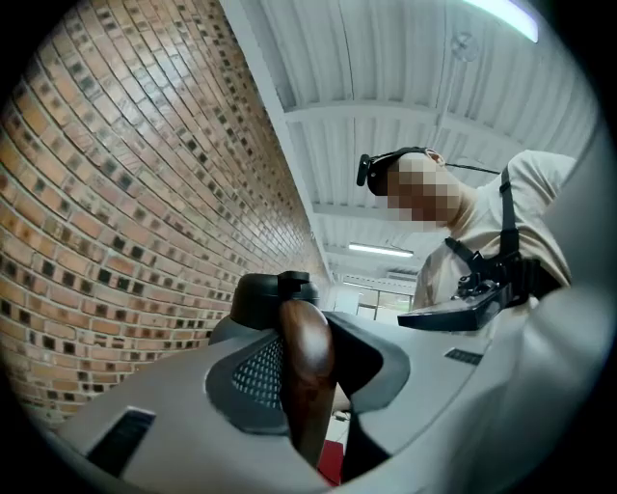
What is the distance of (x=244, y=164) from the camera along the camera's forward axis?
802 mm

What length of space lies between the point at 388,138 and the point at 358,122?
1.161 feet

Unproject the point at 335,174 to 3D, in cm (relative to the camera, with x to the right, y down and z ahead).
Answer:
(44.2, -92.1, 184.4)

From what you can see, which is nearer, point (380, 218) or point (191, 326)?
point (191, 326)

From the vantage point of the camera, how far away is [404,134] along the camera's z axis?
3.524 ft

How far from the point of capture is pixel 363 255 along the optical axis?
12.368 feet

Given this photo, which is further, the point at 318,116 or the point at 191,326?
the point at 318,116

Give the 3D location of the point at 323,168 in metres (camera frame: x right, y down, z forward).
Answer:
(0.268, -0.988, 1.820)

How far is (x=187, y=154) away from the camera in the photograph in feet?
1.527

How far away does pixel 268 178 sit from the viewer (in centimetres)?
106.8

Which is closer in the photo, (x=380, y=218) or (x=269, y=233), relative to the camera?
(x=269, y=233)

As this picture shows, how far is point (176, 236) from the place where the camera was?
49.8 centimetres

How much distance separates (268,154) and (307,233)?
133.8 centimetres

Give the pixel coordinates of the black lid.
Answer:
(274, 293)

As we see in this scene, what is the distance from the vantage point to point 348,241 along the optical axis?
3556 mm

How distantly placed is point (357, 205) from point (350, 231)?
2.978ft

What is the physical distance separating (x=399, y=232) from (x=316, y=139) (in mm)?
2301

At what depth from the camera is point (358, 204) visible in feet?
7.345
